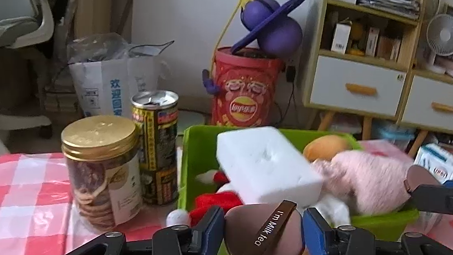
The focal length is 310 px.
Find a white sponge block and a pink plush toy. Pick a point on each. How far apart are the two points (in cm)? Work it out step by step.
White sponge block: at (265, 168), depth ≈ 27.4 cm
Pink plush toy: at (369, 177), depth ≈ 27.8 cm
Offset across the image ≈ 9.9 cm
Depth offset = 27.8 - 27.4 = 0.4 cm
Total distance = √(offset across the image² + depth offset²) = √(9.9² + 0.4²) = 9.9 cm
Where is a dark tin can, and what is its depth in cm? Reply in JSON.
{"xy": [154, 109], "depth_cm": 30.0}
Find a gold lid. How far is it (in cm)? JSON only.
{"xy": [95, 138], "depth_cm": 26.4}
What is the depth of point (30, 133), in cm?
100.9
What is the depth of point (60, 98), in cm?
106.4
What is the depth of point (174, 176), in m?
0.352
